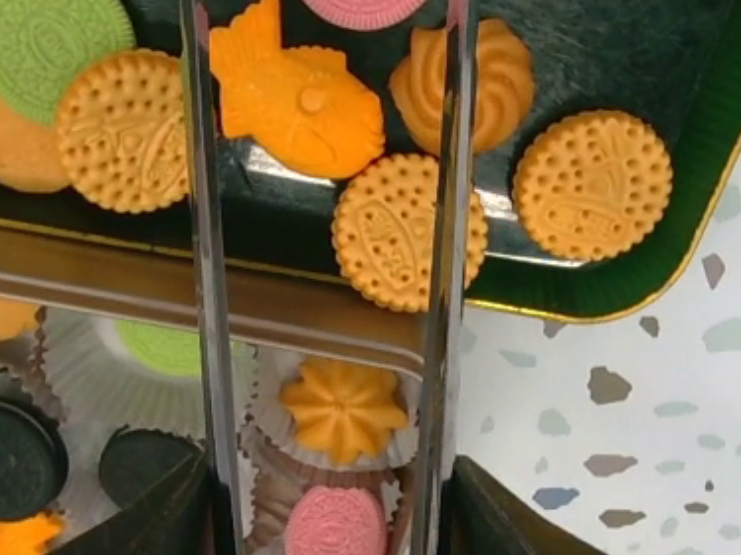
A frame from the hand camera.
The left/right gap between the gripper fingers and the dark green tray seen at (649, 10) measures 0.09 meters to the right.
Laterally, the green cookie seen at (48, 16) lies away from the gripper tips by 0.08 meters to the left.
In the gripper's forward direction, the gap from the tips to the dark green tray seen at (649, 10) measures 0.14 meters.
